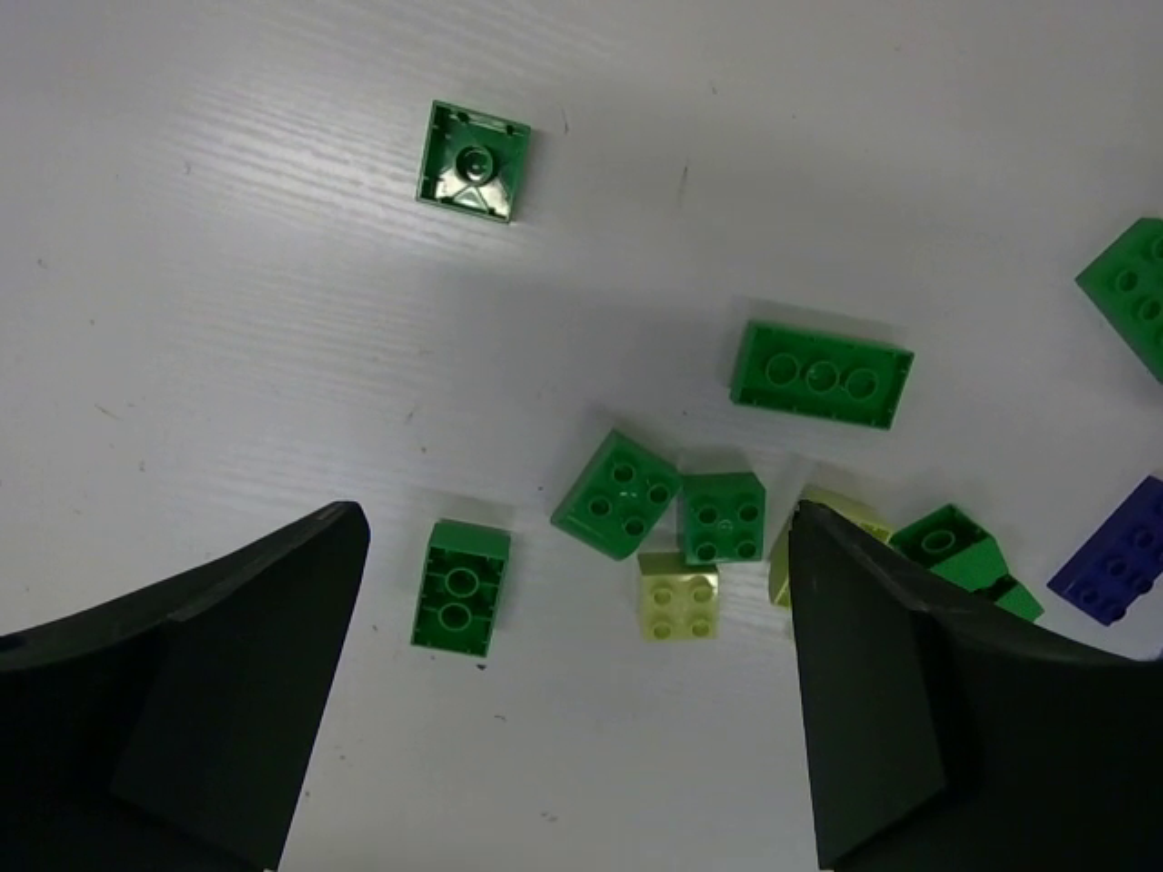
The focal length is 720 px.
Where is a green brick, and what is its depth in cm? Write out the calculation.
Pixel: (793, 371)
Opposite edges: (738, 360), (902, 391)
Span in the image = sqrt((902 - 738)**2 + (391 - 360)**2) = 167 px
Real span ~ 6.6 cm
Distance = focal length * real span / span in the image = 720 * 6.6 / 167 = 28.5 cm
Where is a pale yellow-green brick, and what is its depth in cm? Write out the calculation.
Pixel: (676, 591)
Opposite edges: (677, 554), (677, 640)
Span in the image = 640 - 554 = 86 px
Real span ~ 3.5 cm
Distance = focal length * real span / span in the image = 720 * 3.5 / 86 = 29.3 cm
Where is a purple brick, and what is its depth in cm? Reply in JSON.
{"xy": [1113, 571], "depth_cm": 30.5}
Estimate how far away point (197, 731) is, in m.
0.094
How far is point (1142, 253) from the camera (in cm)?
26.4
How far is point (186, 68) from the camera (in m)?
0.237
